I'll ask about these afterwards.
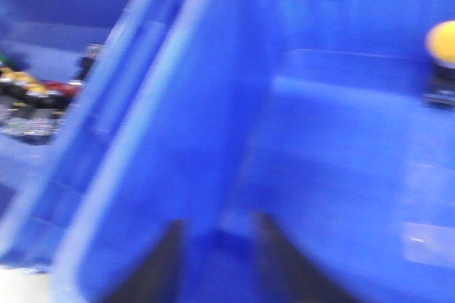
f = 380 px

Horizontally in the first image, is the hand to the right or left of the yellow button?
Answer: left
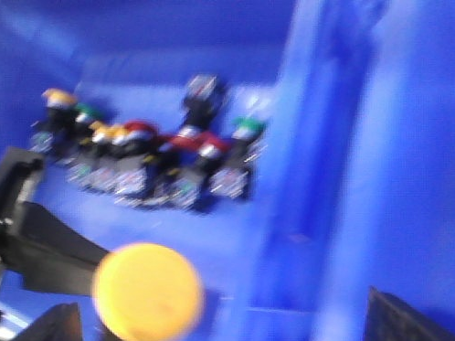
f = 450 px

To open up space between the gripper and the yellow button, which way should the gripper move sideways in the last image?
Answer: right
